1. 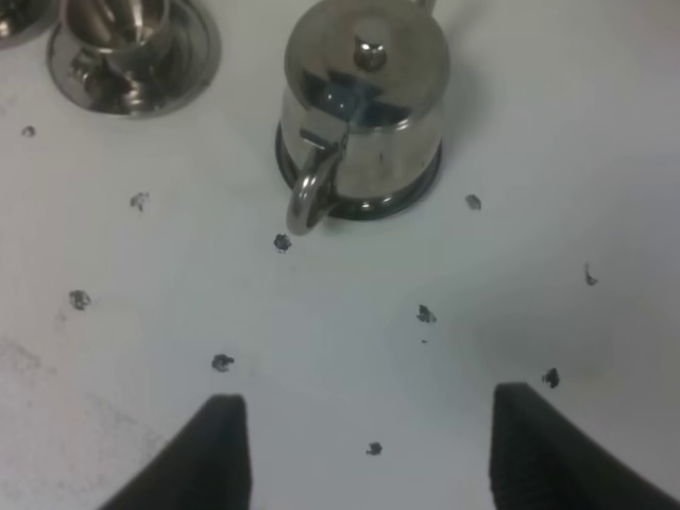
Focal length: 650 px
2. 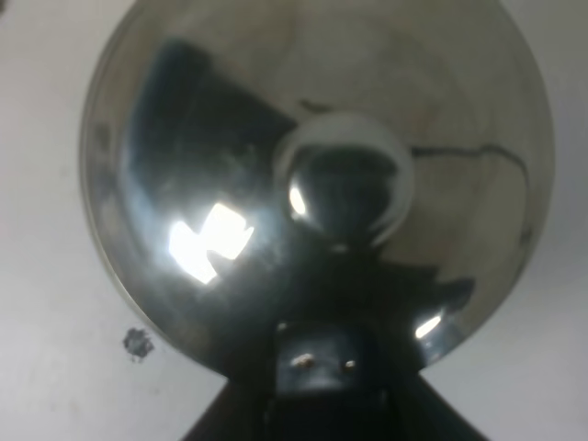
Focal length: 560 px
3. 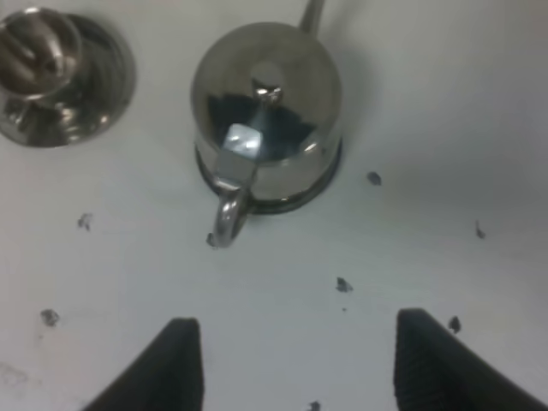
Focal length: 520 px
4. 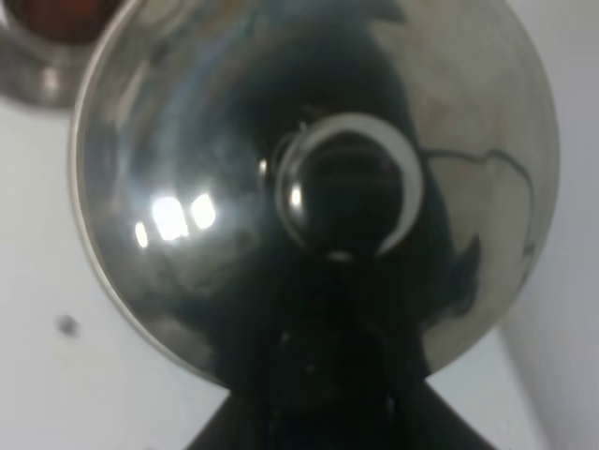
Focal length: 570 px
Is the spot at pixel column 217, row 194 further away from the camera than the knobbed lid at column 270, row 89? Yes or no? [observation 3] yes
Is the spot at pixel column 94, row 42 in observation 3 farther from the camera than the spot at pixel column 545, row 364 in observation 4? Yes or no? no
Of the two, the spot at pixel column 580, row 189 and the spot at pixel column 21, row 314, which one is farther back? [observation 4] spot at pixel column 580, row 189
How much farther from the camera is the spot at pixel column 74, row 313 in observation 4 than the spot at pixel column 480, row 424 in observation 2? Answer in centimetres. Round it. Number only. 10
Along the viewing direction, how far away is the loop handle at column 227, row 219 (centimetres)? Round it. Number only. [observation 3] 26
